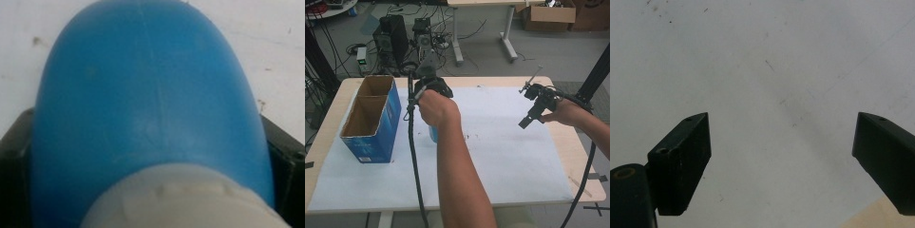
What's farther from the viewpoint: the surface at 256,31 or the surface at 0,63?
The surface at 256,31.
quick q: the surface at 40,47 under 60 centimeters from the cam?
Yes.
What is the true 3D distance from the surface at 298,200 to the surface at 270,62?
Around 23.7 centimeters.
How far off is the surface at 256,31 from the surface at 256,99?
Around 6.2 centimeters.
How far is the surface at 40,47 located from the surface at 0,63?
Around 3.7 centimeters.
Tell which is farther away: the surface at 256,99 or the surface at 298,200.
The surface at 256,99.
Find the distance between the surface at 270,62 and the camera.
Around 29.9 centimeters.
